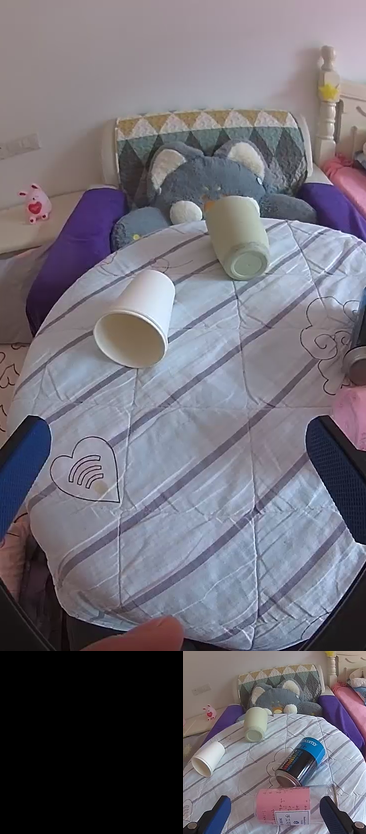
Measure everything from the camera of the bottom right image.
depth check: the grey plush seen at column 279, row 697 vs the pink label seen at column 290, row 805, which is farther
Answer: the grey plush
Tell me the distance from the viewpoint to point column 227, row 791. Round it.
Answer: 12 inches
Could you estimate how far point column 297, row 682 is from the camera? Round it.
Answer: 38 inches
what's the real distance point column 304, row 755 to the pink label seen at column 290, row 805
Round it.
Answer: 4 inches
